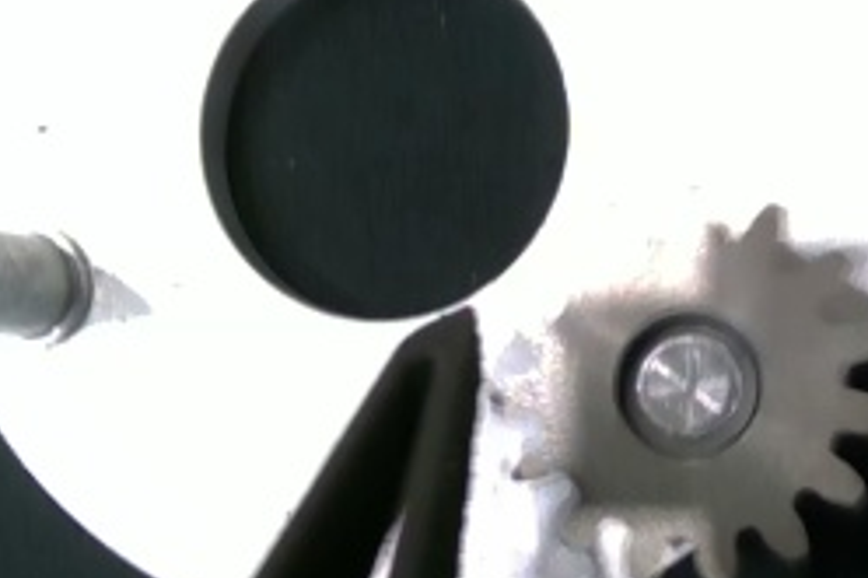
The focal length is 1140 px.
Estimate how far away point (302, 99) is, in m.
0.158
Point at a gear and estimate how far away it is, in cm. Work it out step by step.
Pixel: (705, 359)
Edge pixels: (640, 284), (788, 558)
Apparent span = sqrt((788 - 640)**2 + (558 - 284)**2) = 311 px
Real span ~ 3.3 cm
Depth = focal length * real span / apparent span = 1140 * 3.3 / 311 = 12.1 cm
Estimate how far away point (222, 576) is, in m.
0.156
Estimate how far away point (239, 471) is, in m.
0.155
